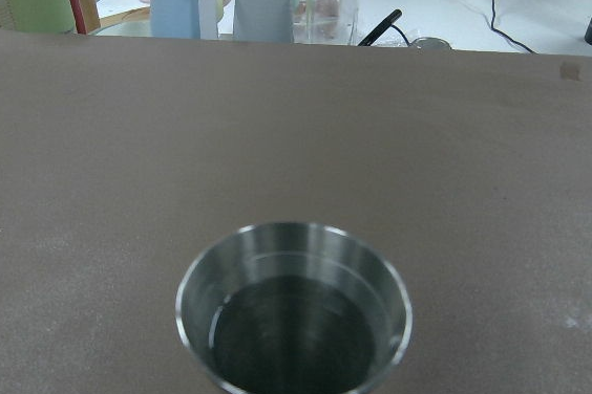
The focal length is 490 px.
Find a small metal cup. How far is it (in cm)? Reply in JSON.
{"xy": [280, 302], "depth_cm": 12.0}
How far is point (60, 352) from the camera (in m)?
0.222
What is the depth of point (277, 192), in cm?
31.4
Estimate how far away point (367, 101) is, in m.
0.411
